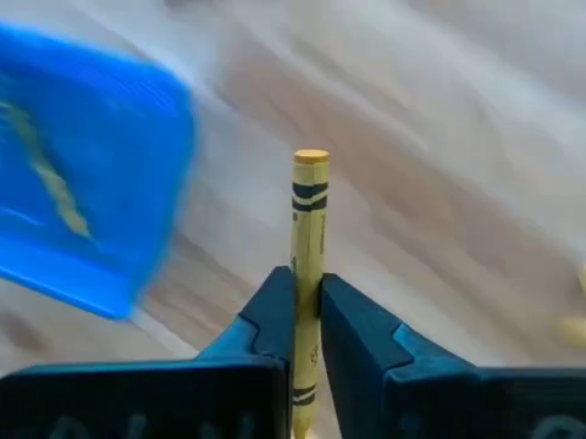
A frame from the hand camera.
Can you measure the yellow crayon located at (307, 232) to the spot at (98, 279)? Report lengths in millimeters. about 149 mm
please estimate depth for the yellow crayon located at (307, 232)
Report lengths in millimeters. about 96 mm
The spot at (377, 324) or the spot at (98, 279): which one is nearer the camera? the spot at (377, 324)
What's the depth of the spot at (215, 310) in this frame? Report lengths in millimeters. about 231 mm
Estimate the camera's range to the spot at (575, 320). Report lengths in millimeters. about 207 mm
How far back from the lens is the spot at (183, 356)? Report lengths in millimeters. about 236 mm
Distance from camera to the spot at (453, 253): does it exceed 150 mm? yes
